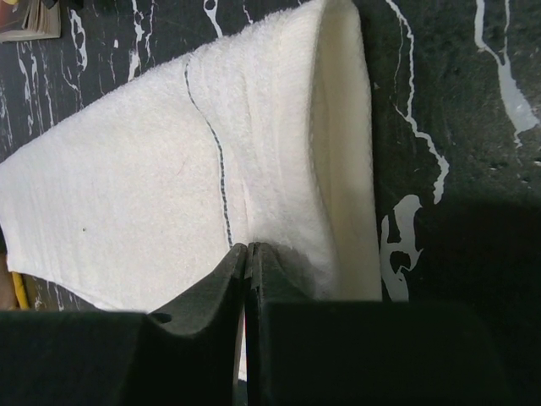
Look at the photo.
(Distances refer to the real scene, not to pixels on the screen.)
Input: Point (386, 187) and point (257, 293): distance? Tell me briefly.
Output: About 2.1 inches.
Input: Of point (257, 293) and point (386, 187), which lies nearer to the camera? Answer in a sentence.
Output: Point (257, 293) is the nearer one.
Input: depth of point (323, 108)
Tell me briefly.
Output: Roughly 4.3 inches from the viewpoint.
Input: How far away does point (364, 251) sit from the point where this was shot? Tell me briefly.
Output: About 4.6 inches.
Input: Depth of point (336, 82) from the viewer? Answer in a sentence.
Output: It's about 4.3 inches away.
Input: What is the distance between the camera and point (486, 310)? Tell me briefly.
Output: Depth: 3.8 inches.
